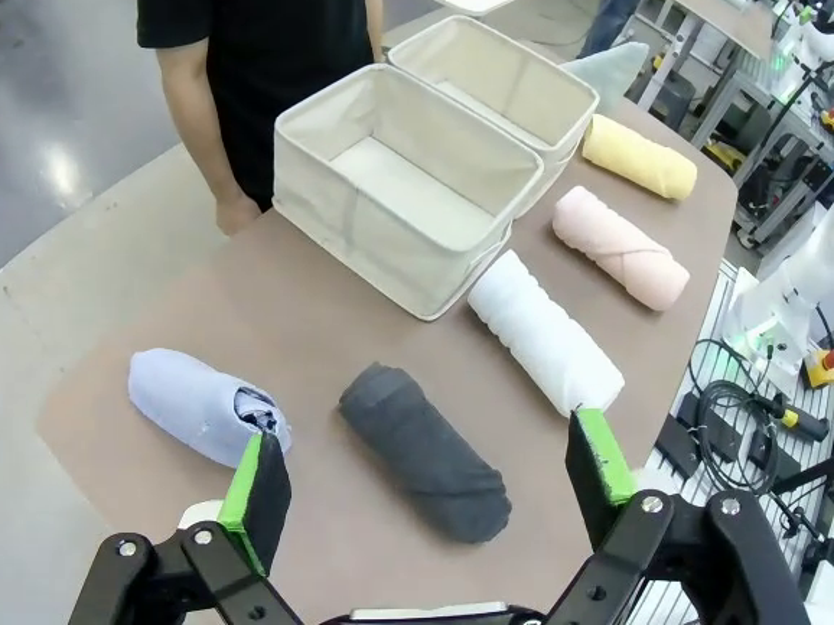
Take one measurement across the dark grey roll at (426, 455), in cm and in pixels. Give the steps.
Physical span ≈ 7.6 cm
Edge pixels: (397, 483), (454, 430)
Span in pixels = sqrt((454 - 397)^2 + (483 - 430)^2) = 78 px
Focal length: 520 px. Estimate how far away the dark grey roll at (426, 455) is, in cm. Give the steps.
Distance from the camera = focal length * physical span / span in pixels = 520 * 7.6 / 78 = 50.7 cm
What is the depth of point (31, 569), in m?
1.05
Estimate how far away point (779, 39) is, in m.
2.15
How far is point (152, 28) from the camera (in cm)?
60.9
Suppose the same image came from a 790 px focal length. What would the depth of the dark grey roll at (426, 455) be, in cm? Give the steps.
Distance from the camera = focal length * physical span / span in pixels = 790 * 7.6 / 78 = 77.0 cm
